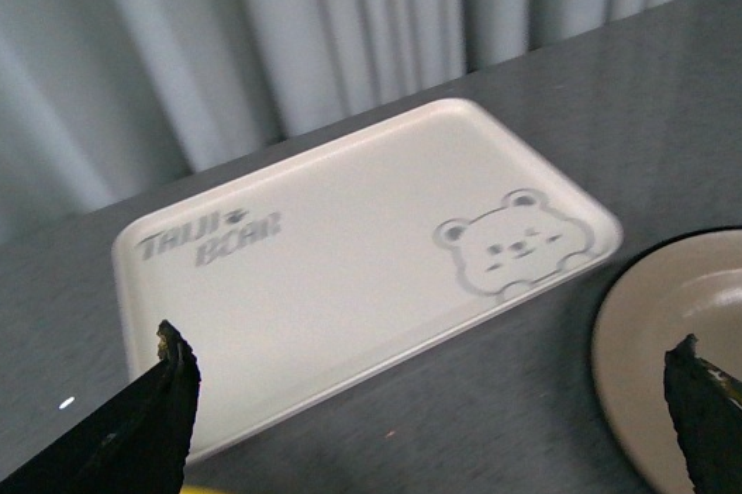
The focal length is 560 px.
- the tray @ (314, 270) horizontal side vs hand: left
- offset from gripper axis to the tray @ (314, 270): left by 5.9 centimeters, down by 18.3 centimeters
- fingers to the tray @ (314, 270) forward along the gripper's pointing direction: 32.5 centimeters
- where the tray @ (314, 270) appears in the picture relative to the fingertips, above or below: above
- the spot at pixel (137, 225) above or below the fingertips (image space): above
